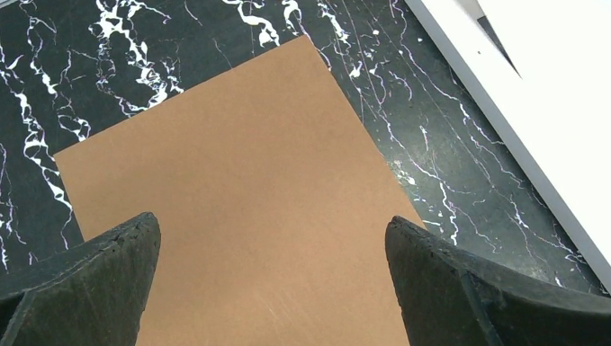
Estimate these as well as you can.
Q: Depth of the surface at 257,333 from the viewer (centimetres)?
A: 35.3 cm
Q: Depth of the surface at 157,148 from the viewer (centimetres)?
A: 39.6 cm
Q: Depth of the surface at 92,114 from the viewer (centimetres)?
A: 40.6 cm
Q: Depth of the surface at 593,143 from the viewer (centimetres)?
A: 41.0 cm
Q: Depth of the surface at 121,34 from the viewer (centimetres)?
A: 43.3 cm
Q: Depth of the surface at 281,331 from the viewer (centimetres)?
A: 35.4 cm
